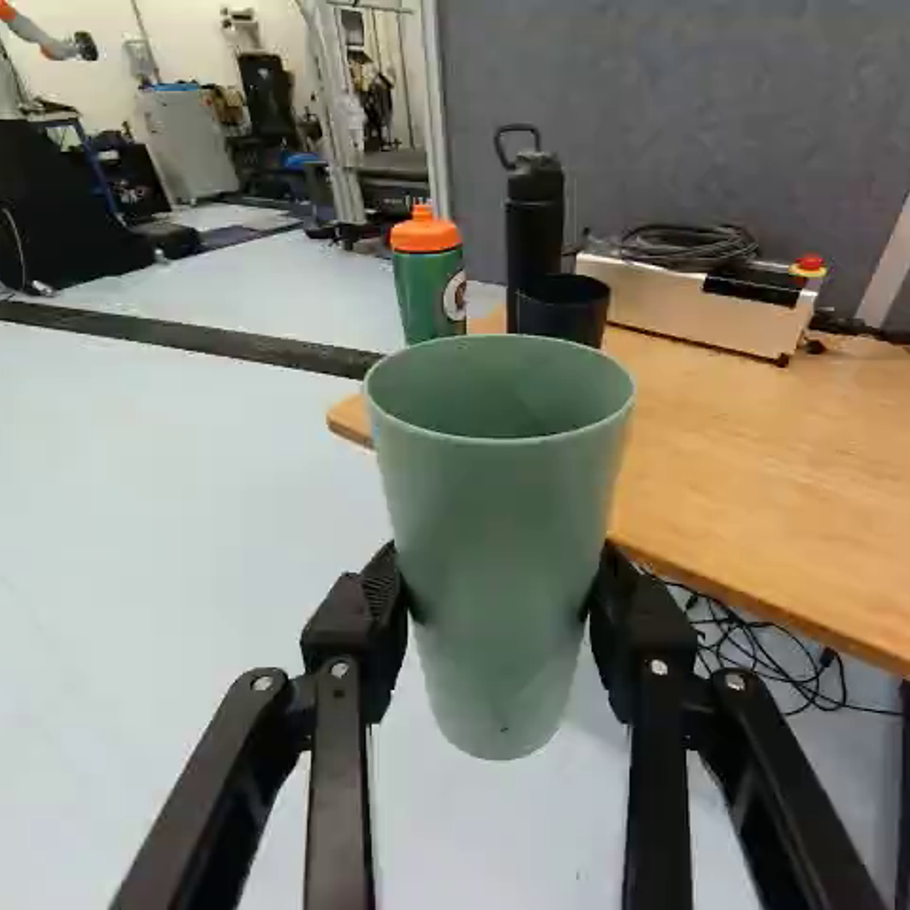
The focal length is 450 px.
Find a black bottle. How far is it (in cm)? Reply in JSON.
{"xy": [533, 213], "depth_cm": 52.8}
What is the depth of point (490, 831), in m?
0.769
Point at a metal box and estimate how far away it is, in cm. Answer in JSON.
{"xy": [694, 306], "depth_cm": 65.4}
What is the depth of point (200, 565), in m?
1.202
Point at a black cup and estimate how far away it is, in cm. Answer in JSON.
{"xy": [562, 309], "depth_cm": 38.6}
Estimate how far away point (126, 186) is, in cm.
446.4
